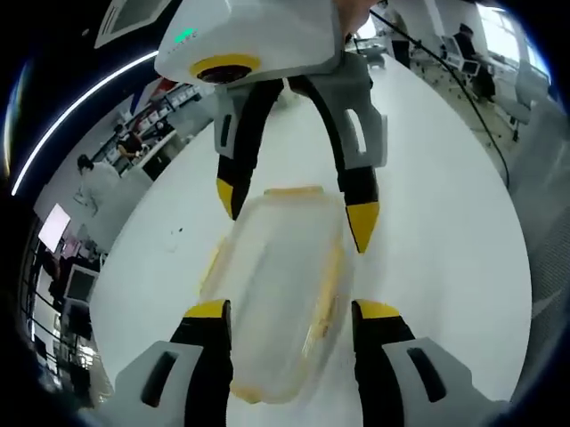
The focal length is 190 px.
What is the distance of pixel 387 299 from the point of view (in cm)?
14.7

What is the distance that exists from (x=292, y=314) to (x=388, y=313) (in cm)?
11.1

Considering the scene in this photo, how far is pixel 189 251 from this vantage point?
0.301 meters

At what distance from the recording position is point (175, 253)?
0.313 meters

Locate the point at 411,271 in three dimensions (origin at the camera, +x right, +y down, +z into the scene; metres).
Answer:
(0.118, 0.057, 0.152)

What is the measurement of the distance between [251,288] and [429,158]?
1.019 ft

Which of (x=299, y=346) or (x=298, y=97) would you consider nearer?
(x=299, y=346)

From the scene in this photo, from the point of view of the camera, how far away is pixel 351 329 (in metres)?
0.143

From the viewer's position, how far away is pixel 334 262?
19.0 cm

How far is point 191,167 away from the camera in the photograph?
23.18 inches

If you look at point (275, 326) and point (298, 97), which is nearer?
point (275, 326)

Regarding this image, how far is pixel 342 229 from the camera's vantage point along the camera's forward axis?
0.719 ft

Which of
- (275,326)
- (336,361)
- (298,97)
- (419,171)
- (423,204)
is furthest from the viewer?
(298,97)

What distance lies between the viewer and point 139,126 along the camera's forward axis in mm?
2940

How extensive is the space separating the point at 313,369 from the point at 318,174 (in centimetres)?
26.4

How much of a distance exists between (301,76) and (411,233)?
0.183 meters

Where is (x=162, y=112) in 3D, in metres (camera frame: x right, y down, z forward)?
(-2.953, -2.332, 3.152)
